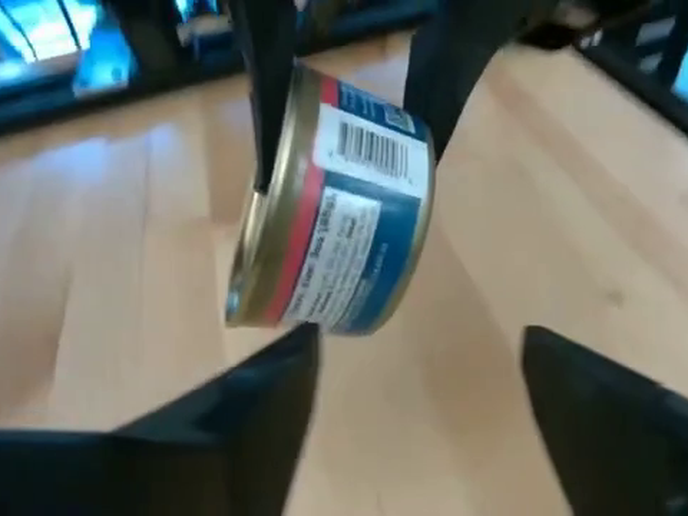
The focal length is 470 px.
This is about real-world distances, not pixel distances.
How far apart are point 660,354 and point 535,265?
7.3 cm

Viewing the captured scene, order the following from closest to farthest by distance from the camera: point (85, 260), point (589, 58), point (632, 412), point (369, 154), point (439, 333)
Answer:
point (632, 412)
point (369, 154)
point (439, 333)
point (85, 260)
point (589, 58)

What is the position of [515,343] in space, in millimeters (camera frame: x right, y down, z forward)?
(84, 42, 221)

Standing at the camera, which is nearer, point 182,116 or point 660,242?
point 660,242

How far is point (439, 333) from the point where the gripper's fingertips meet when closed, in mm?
129

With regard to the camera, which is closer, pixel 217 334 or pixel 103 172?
pixel 217 334

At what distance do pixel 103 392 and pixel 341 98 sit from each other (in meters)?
0.208

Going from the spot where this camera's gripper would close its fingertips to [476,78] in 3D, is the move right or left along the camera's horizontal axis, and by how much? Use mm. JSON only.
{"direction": "right", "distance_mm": 23}

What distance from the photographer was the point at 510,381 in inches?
8.23

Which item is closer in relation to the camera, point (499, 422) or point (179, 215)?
point (499, 422)

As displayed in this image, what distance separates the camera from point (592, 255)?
244 mm

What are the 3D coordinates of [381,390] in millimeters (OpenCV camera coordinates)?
(18, 63, 218)

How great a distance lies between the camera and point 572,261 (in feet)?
0.802

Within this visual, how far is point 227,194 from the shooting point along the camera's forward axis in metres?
0.331

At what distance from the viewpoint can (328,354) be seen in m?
0.090

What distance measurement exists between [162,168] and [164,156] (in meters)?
0.015

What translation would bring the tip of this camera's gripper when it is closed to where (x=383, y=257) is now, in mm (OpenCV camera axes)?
(-8, -20, 15)

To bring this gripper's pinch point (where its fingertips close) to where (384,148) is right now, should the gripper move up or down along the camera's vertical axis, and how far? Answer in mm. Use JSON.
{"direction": "up", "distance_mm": 48}

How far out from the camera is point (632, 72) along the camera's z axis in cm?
33.8

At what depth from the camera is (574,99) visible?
33.4 centimetres

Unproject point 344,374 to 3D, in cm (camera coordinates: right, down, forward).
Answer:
(0.1, 5.7, 22.7)

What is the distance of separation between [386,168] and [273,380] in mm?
64

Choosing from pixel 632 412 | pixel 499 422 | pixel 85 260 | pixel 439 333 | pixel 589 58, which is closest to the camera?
pixel 632 412

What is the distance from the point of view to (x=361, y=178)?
115 mm

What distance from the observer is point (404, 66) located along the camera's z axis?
404 millimetres

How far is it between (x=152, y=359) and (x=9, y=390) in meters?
0.077

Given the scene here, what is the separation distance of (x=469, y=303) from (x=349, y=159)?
15.0 centimetres
